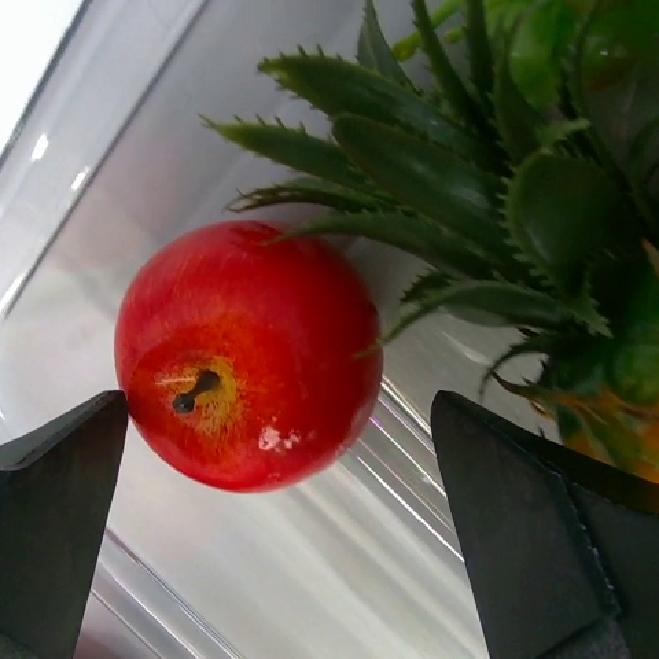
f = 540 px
- How wide should I open the fingers to get around the red apple seen at column 249, row 385 in cm?
- Approximately 7.3 cm
